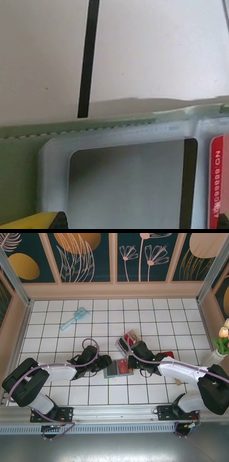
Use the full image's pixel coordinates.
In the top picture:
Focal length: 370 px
**Question:** Which one is more distant from the lens: the point at [178, 204] or the point at [42, 205]?
**Answer:** the point at [178, 204]

**Question:** Estimate the distance that separates the point at [178, 204] and the point at [42, 205].
**Answer:** 55 millimetres

**Question:** depth from camera for the point at [126, 58]
**Answer:** 122 millimetres

**Question:** How far off is the point at [81, 124] from whoever took this picture?
**Answer:** 113 millimetres

**Question:** From the camera, how far is the point at [189, 19]?
**Answer:** 139 millimetres

**Question:** What is the distance between the camera and the point at [73, 181]?
**Answer:** 108 millimetres

**Question:** Kindly provide the distance between the point at [73, 181] and the point at [189, 19].
**Answer:** 77 millimetres

**Question:** So how far away from us is the point at [126, 168] in this picture?
**Answer:** 120 millimetres

